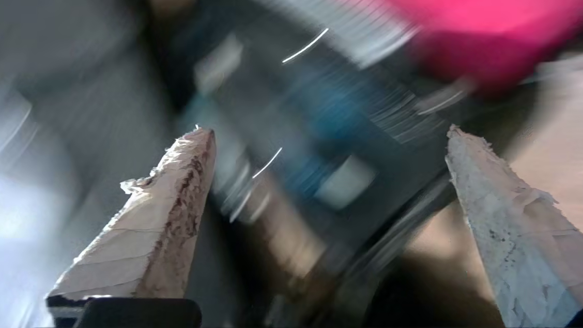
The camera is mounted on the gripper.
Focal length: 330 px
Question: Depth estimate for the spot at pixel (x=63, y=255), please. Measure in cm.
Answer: That's 58.9 centimetres.

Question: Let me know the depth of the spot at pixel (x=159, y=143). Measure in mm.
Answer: About 677 millimetres.

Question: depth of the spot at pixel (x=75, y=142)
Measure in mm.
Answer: The depth is 576 millimetres.

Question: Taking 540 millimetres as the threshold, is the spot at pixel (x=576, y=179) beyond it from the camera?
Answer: no

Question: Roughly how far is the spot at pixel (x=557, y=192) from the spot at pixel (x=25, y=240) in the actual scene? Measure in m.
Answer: Somewhere around 0.738 metres.

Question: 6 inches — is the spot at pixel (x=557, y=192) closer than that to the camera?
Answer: no

